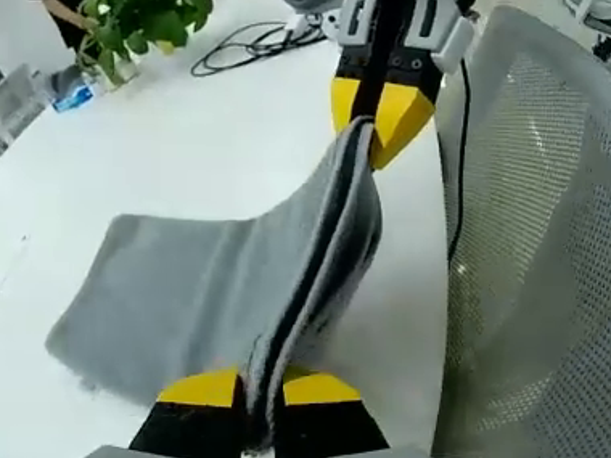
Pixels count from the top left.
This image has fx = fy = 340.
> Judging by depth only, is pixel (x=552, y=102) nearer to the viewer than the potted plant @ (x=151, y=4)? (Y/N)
Y
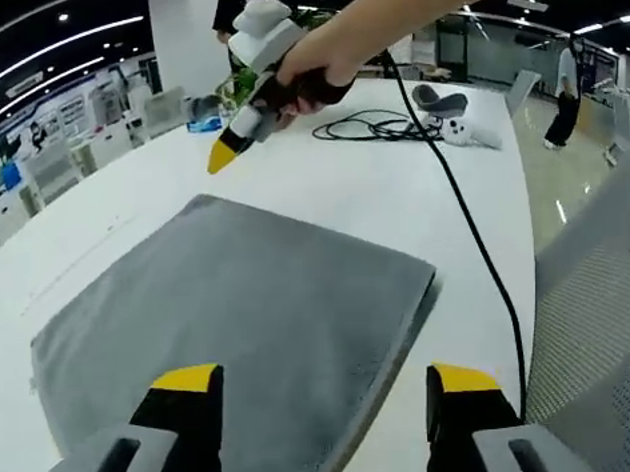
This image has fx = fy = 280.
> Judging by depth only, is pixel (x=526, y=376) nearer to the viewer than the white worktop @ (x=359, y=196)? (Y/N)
Y
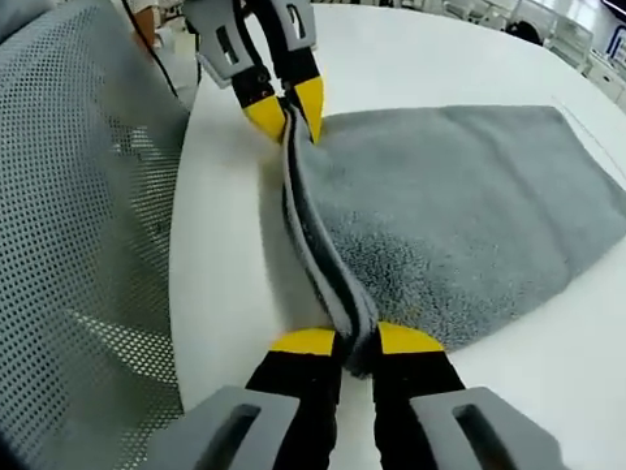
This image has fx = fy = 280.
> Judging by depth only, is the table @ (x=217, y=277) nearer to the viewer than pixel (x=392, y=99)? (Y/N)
Y
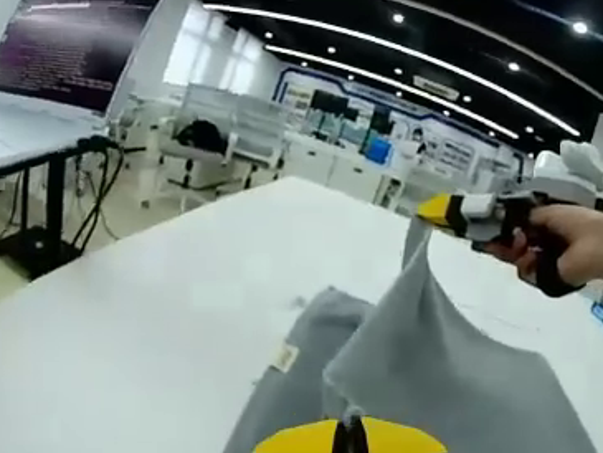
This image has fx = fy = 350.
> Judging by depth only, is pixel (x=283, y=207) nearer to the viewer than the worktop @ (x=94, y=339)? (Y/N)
N
